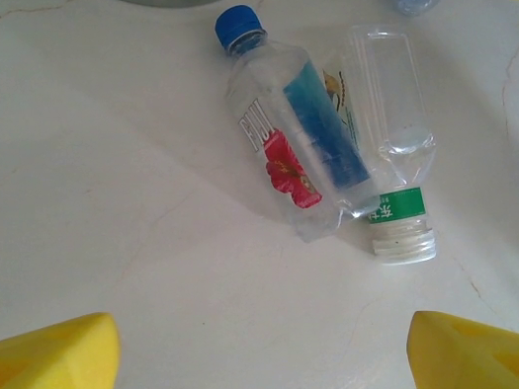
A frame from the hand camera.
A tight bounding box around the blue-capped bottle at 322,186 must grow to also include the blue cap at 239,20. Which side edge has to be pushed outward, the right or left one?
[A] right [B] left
B

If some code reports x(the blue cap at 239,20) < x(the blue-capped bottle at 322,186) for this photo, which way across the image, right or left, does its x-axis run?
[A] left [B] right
B

